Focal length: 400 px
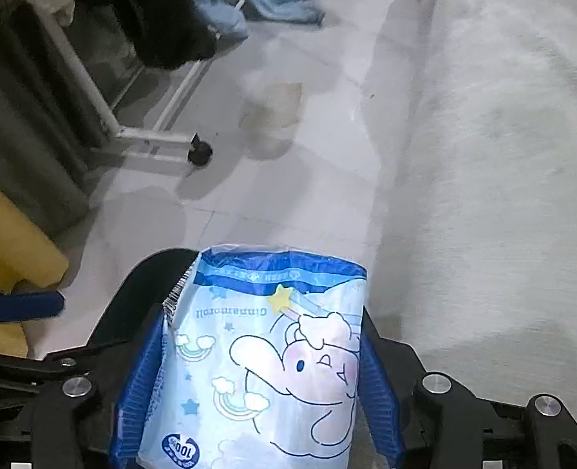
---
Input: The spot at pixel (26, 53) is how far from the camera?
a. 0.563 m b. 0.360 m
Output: a
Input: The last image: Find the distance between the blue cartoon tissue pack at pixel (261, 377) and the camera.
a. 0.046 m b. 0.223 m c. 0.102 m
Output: c
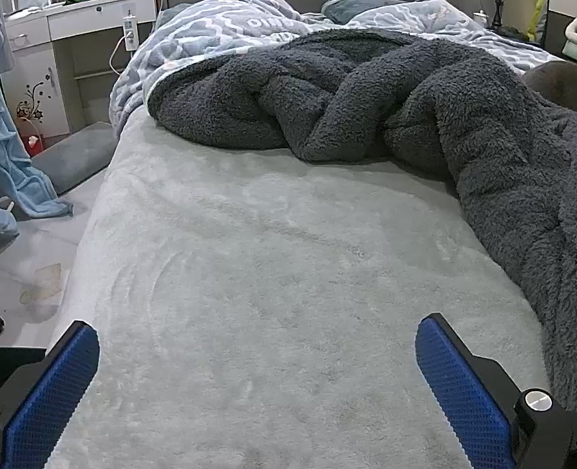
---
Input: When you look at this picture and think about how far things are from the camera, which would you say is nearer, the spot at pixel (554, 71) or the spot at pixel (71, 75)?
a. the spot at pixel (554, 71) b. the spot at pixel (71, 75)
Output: a
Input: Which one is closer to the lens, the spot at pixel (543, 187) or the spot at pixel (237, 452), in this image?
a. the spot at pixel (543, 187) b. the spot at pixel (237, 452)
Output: b
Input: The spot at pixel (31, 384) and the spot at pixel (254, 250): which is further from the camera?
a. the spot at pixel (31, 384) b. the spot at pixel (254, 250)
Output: b
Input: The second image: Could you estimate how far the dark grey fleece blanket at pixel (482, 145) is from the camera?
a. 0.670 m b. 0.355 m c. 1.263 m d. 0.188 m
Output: b
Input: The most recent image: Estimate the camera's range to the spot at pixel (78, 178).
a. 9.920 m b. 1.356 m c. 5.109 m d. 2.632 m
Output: b
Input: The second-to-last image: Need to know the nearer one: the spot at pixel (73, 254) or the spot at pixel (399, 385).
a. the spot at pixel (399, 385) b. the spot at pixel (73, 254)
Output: a
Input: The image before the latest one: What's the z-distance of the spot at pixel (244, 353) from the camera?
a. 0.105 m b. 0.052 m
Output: a
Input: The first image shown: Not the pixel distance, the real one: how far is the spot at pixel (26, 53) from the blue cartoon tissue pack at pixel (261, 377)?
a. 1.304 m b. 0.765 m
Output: b
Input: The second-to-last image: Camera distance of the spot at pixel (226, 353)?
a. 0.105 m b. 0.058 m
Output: a
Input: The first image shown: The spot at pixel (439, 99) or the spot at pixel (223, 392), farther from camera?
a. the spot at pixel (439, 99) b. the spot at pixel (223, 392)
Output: a
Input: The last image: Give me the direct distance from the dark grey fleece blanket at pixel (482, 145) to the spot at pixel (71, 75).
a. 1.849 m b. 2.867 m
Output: a
